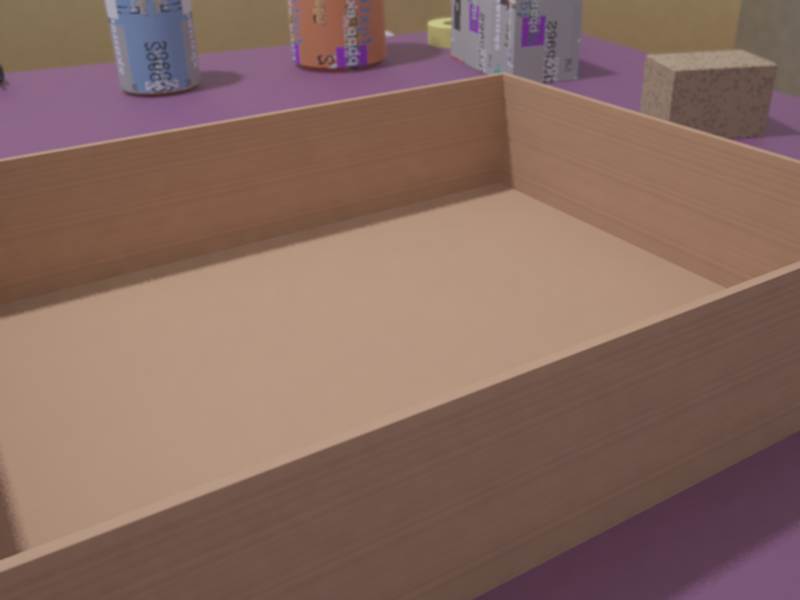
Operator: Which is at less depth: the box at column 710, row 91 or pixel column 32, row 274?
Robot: pixel column 32, row 274
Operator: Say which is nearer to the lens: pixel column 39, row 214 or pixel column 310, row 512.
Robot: pixel column 310, row 512
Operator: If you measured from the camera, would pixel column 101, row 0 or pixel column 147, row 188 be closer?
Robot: pixel column 147, row 188
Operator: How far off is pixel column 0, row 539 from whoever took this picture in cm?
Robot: 23.2 cm
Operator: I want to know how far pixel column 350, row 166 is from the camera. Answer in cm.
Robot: 42.0 cm
